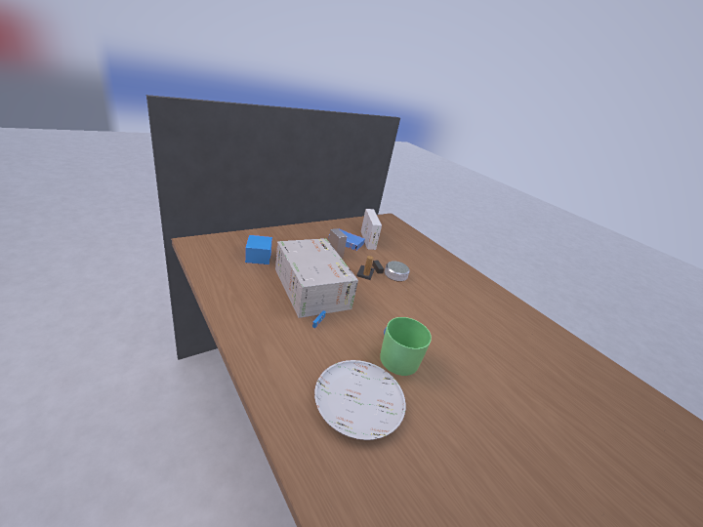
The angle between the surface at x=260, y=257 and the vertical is 0 deg.
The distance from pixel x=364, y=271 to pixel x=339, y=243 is 14 centimetres.
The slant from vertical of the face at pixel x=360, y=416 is 90 deg.
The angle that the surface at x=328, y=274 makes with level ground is 0 deg.
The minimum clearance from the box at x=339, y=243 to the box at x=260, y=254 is 20 centimetres.
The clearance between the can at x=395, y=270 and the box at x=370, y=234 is 13 centimetres.
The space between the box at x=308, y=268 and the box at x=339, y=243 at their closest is 6 centimetres.
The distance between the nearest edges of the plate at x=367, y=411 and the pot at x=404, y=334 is 2 centimetres.
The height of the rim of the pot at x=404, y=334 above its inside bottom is 9 centimetres.
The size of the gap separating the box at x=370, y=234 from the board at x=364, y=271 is 14 centimetres.
